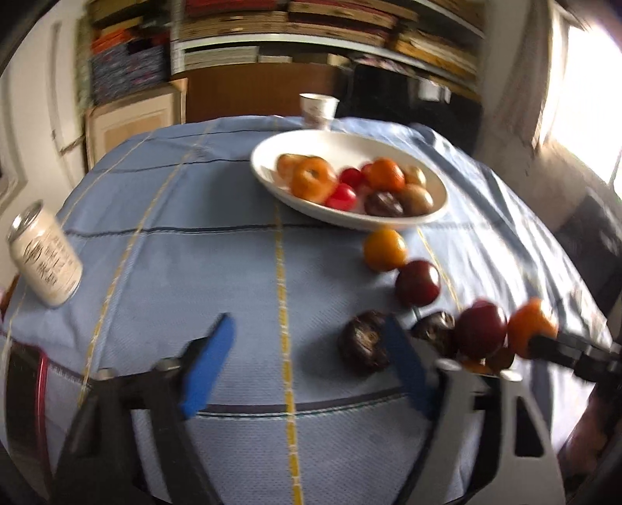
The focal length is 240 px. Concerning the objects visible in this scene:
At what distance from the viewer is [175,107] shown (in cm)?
90.5

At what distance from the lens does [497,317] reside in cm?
11.4

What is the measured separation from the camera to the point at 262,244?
0.713ft

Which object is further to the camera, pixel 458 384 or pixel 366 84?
pixel 366 84

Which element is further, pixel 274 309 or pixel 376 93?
pixel 376 93

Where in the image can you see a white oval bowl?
(272, 179)

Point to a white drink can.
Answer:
(46, 261)

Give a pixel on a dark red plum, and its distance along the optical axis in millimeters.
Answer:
(418,282), 164 millimeters

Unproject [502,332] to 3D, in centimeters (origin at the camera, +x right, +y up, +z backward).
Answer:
(12.7, -5.0, -11.1)

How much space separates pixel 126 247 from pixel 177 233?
0.204ft

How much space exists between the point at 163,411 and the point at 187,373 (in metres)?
0.018

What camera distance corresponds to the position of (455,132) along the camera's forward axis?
1.182m

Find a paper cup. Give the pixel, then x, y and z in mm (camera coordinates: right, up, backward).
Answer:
(318, 110), at (21, 287, -408)

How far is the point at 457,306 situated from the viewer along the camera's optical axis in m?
0.186

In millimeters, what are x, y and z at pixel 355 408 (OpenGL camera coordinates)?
(30, -95, -126)

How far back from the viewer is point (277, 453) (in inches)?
4.02

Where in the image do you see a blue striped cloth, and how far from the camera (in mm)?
[194, 272], 188 mm

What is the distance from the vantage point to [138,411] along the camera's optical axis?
0.102 metres

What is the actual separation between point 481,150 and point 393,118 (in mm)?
759

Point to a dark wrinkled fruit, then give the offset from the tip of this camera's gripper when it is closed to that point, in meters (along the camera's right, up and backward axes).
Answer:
(364,342), offset (0.035, -0.019, -0.008)

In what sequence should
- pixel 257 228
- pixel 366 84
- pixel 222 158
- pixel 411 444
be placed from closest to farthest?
pixel 411 444, pixel 257 228, pixel 222 158, pixel 366 84

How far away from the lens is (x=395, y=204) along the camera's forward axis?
0.236 m

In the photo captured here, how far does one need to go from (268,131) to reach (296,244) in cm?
35.2
